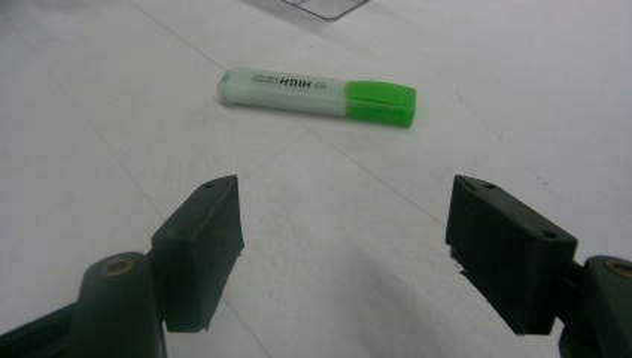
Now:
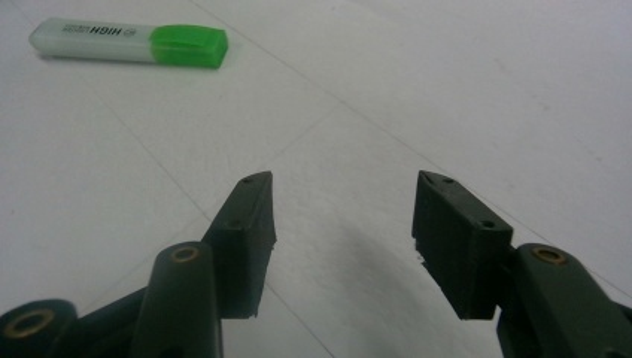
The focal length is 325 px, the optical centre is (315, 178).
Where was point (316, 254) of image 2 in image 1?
[272, 268]
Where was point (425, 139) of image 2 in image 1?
[384, 162]
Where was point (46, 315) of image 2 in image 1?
on the gripper
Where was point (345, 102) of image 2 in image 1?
[312, 128]
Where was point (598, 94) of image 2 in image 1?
[549, 122]
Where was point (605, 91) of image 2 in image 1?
[556, 119]
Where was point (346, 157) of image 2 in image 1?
[309, 179]
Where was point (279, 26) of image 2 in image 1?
[259, 61]
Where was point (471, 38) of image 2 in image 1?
[434, 71]
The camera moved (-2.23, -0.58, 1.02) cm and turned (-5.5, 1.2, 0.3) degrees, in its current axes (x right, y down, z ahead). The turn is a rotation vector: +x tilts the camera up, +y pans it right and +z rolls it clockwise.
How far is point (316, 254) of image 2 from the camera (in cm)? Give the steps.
Same point in image 1: (272, 268)
Lens distortion: small
With the camera's turn undone = (272, 268) rotated by (5.5, -1.2, -0.3) degrees = (266, 236)
Parallax in x = 266 - 316 = -50 px
Pixels from centre = 266 - 315 = -49 px
Depth = (focal length * move right - pixels from centre * move ahead) / parallax = (325 * (-2.23) - (-49) * 1.02) / (-50) = (-724.75 - (-49.98)) / (-50) = -674.77 / (-50) = 13.5 cm
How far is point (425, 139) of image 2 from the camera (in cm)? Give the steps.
Same point in image 1: (384, 162)
Lens distortion: small
With the camera's turn undone = (384, 162) rotated by (5.5, -1.2, -0.3) degrees = (377, 130)
Parallax in x = 377 - 425 = -48 px
Pixels from centre = 377 - 315 = 62 px
Depth = (focal length * move right - pixels from centre * move ahead) / parallax = (325 * (-2.23) - 62 * 1.02) / (-48) = (-724.75 - 63.24) / (-48) = -787.99 / (-48) = 16.4 cm
